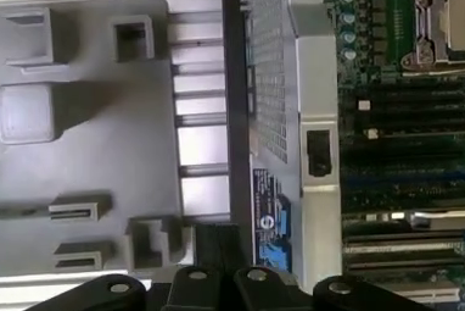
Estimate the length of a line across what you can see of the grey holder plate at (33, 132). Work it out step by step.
Physical span ≈ 19.9 cm
Edge pixels: (17, 9), (36, 272)
Span in the image = √((36 - 17)² + (272 - 9)²) = 264 px
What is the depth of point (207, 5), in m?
0.373
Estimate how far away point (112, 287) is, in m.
0.102
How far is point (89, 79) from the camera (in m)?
0.365
